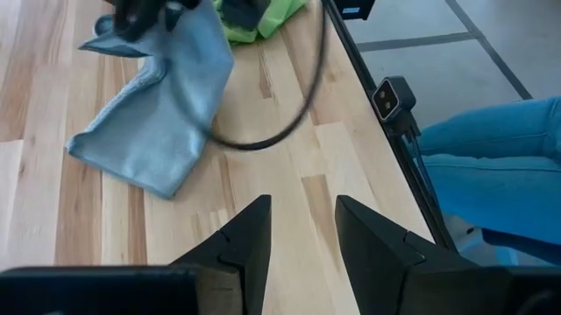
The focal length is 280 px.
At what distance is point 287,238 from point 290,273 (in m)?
0.037

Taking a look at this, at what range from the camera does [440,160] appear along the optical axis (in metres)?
0.688

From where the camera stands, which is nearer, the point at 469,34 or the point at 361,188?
the point at 361,188

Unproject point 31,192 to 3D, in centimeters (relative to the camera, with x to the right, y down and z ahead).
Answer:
(-27.8, 3.6, 31.1)

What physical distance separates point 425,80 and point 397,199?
1.506 meters

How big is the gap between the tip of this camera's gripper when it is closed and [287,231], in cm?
22.4

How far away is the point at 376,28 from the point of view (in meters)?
1.762

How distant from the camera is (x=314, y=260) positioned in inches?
12.40

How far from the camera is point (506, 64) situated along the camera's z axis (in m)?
1.744

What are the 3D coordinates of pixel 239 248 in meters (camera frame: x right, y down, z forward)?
(-0.010, 0.020, 0.065)

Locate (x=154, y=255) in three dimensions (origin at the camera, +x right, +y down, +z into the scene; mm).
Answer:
(-135, 102, 299)

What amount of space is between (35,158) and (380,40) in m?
1.802

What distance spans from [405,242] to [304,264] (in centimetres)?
26.2

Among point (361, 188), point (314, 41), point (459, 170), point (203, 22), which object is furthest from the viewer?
point (459, 170)

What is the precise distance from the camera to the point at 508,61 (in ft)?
5.753

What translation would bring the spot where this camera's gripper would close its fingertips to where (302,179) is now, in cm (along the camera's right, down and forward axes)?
(1.5, 0.5, 24.3)

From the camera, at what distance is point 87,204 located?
12.31 inches

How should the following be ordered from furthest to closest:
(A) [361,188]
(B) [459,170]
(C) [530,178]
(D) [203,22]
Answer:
1. (B) [459,170]
2. (C) [530,178]
3. (A) [361,188]
4. (D) [203,22]

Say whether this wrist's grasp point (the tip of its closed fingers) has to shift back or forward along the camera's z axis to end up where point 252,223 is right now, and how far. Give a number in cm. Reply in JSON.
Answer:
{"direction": "back", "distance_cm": 3.1}

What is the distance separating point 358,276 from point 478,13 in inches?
99.40

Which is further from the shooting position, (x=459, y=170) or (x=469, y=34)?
(x=469, y=34)

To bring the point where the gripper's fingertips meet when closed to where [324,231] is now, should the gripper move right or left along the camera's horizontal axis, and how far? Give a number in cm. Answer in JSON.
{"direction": "right", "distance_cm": 3.9}

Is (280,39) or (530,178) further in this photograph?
(530,178)

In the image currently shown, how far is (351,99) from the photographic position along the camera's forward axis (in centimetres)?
41.2

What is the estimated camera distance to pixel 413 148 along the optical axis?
37.8cm

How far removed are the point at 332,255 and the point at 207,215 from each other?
0.149 meters

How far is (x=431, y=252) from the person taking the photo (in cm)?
6.3
